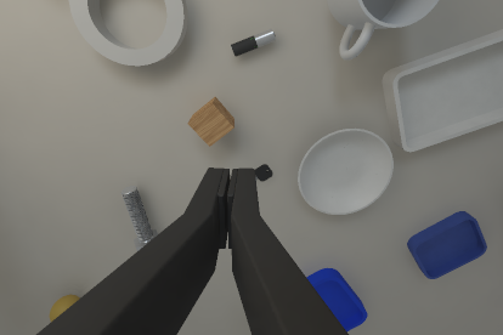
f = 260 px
How much do the fingers need to go left or right to get in line with the block located at 212,121?
[A] right by 4.1 cm
[B] left by 4.1 cm
B
How much do the fingers need to go left or right to get in line with the battery located at 253,43 (cm)?
Right by 0.6 cm
How much do the fingers need to go left or right to get in line with the key located at 263,172 (cm)?
Right by 1.8 cm
How much do the fingers need to go left or right to get in line with the bowl located at 345,171?
[A] left by 13.6 cm
[B] right by 13.6 cm
B
How much do the fingers need to go left or right to get in line with the bolt located at 137,216?
[A] right by 15.0 cm
[B] left by 15.0 cm
B
How much do the fingers need to go left or right to get in line with the point at 187,84?
[A] left by 7.4 cm
[B] right by 7.4 cm
A
gripper pushed 30 cm where it points... still short of the battery located at 253,43?
[A] Yes
[B] No
B
